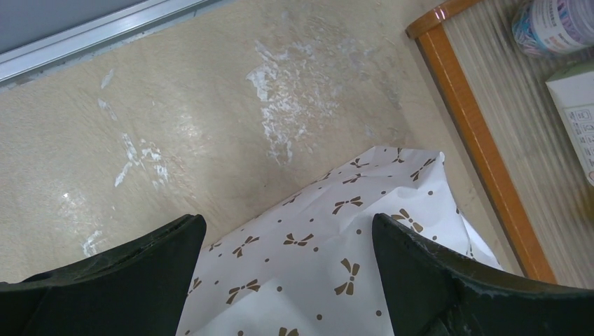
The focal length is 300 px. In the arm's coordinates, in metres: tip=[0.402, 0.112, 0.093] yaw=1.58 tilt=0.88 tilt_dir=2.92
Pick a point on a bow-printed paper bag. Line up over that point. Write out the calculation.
Bow-printed paper bag: at (287, 281)
Where the gripper would land: (262, 203)
Error right in the picture ≈ -0.002 m
Error up in the picture ≈ -0.027 m
Picture right, in the arm's axes = (cos(yaw), sin(yaw)) = (cos(1.58), sin(1.58)) = (-0.009, 1.000)
Picture up, in the arm's axes = (-sin(yaw), cos(yaw)) = (-1.000, -0.009)
Move = error right · picture right + error up · picture up = -0.002 · (-0.009, 1.000) + (-0.027) · (-1.000, -0.009) = (0.027, -0.002) m
New position = tip + move = (0.402, 0.112) + (0.027, -0.002) = (0.429, 0.110) m
Length of the move = √(0.027² + (-0.002)²) = 0.027 m
Lined up to begin with (within 0.02 m)? 0.027 ≥ 0.02, so no
